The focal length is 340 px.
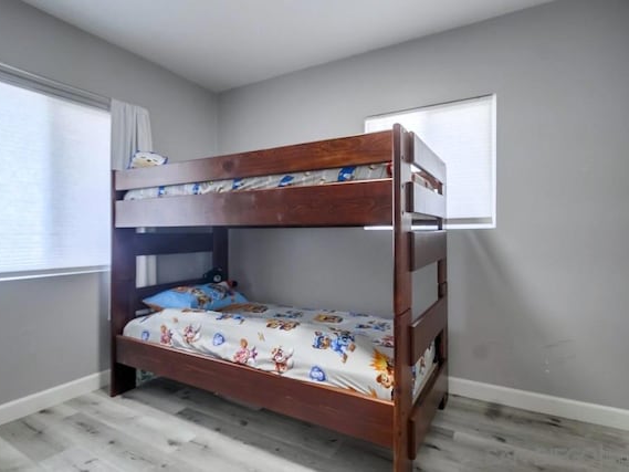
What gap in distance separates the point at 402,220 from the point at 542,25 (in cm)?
171

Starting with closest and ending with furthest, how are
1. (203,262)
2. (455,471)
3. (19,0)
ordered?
(455,471), (19,0), (203,262)

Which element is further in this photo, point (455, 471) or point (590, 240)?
point (590, 240)

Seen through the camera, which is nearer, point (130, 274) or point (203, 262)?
point (130, 274)

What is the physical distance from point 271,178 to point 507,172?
4.95 feet

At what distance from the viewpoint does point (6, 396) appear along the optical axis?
1.90 metres

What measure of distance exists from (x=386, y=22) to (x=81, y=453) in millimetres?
3000

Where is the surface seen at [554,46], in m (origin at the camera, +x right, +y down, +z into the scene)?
(1.41, -1.11, 2.06)

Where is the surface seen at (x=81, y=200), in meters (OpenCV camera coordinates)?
(-1.60, -0.24, 2.27)

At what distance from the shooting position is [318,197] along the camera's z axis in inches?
59.8

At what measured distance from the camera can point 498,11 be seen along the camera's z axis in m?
2.14

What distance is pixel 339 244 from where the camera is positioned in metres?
2.69

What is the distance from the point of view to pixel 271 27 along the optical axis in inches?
88.3

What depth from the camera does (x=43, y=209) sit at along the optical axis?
6.82 feet

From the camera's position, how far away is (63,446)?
5.60 feet

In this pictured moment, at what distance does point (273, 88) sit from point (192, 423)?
2.64 meters

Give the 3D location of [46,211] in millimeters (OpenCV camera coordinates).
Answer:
(-1697, -154, 2093)

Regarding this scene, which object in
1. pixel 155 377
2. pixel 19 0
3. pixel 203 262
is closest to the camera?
pixel 19 0

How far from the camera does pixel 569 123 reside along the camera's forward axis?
2.03m

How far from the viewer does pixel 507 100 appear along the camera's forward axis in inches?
85.6

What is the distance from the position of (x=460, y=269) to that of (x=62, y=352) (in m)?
2.68

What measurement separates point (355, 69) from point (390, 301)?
1.78 meters

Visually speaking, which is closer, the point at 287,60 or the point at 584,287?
the point at 584,287
